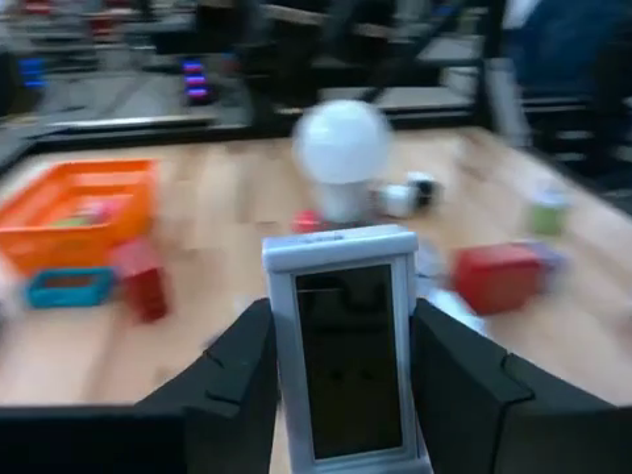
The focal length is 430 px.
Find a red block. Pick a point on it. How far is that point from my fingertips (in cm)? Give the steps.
Where the fingertips would meet: at (346, 315), depth: about 11.0 cm
Red block: at (497, 270), depth: about 29.6 cm
Forward = object depth - fingertip depth = 29.6 - 11.0 = 18.6 cm
Right of the fingertips: about 12.2 cm
Down from the fingertips: about 0.1 cm
Total distance = sqrt(forward^2 + right^2 + down^2) = sqrt(18.6^2 + 12.2^2 + 0.1^2) = 22.2 cm
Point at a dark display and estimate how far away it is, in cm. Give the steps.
Position in the image: (345, 303)
Opposite edges: (305, 367), (396, 356)
Span in the image = sqrt((396 - 305)^2 + (367 - 356)^2) = 92 px
True span: about 1.9 cm
Distance from the camera = focal length * true span / span in the image = 430 * 1.9 / 92 = 8.9 cm
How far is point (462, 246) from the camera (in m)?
0.40
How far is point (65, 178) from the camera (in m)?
0.47
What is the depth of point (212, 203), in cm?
50.0
